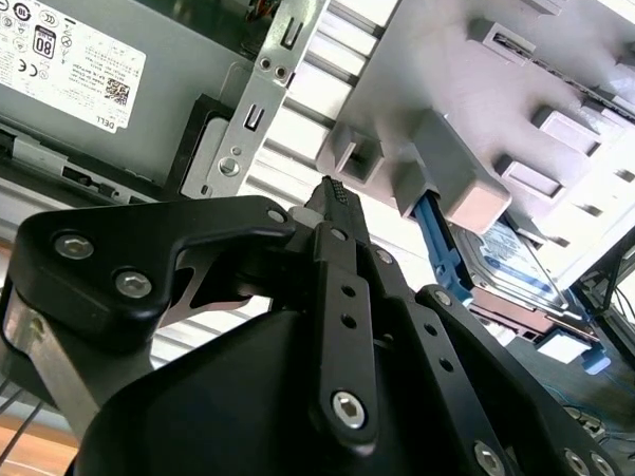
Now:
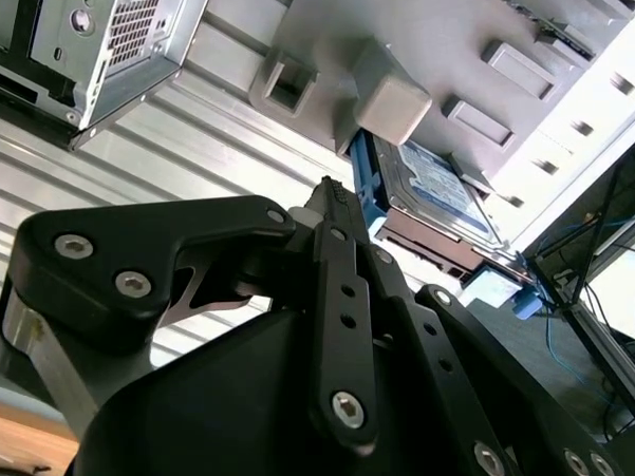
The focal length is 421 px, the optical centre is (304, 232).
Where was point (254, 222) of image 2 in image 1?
on the gripper
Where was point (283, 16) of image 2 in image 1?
[349, 94]
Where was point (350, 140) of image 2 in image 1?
[414, 204]
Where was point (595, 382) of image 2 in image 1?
[627, 381]
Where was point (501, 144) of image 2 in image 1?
[551, 196]
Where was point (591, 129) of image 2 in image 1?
[633, 176]
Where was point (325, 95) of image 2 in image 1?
[387, 161]
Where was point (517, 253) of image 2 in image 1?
[579, 308]
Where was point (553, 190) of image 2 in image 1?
[598, 231]
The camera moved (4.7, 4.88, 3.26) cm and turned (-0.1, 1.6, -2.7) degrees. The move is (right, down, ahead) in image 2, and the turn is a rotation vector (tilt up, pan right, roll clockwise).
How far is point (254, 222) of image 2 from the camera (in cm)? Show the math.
Same point in image 1: it moves with the camera, so can't triangulate
Estimated depth ≈ 11.0 cm
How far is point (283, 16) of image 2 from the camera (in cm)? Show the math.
Same point in image 1: (349, 94)
Lens distortion: small
Corrected for the turn = (349, 94) rotated by (0.1, -1.6, 2.7) degrees = (344, 96)
Parallax in y = 96 - 16 = 80 px
Pixels from centre = 96 - 232 = -136 px
Depth = (focal length · move down - pixels from centre · move ahead) / parallax = (421 · 4.88 - (-136) · 3.26) / 80 = (2054.48 - (-443.36)) / 80 = 2497.84 / 80 = 31.2 cm
